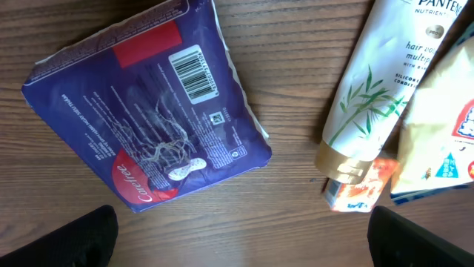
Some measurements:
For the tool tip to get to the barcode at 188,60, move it twenty-seven millimetres left, fifty millimetres up and sixty-nine millimetres forward.
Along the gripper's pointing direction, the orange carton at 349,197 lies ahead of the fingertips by one hundred thirty-five millimetres.
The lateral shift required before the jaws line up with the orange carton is one hundred twenty-four millimetres right.
